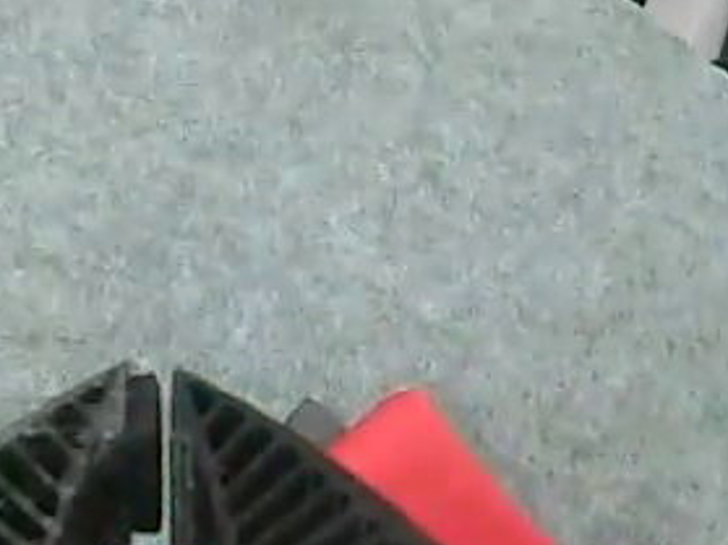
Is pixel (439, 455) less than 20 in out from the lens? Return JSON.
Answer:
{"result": true}
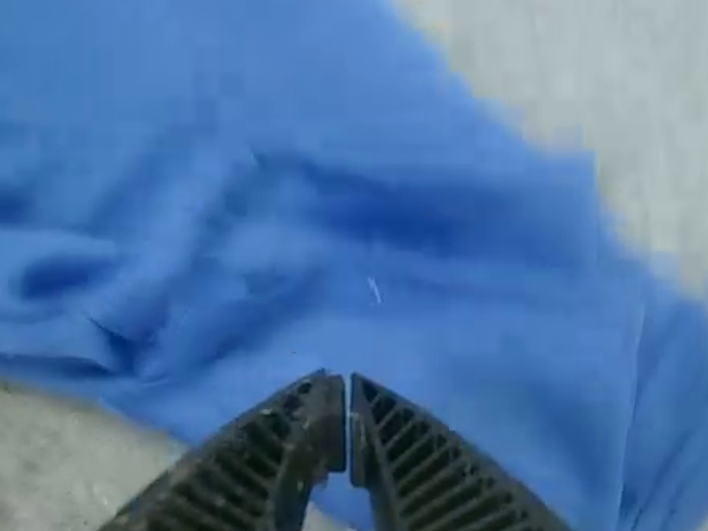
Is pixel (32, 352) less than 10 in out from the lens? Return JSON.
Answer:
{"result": true}
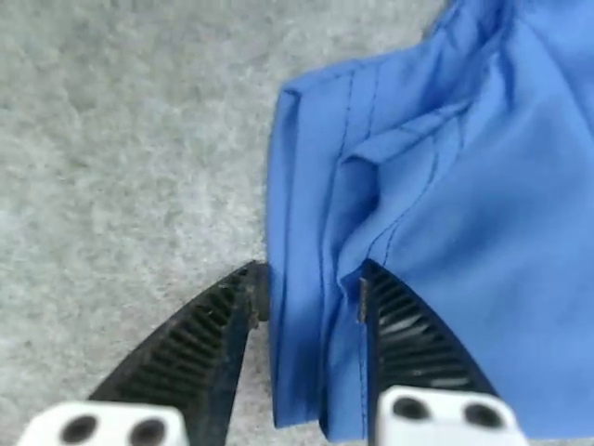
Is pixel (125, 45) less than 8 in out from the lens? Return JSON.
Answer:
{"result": true}
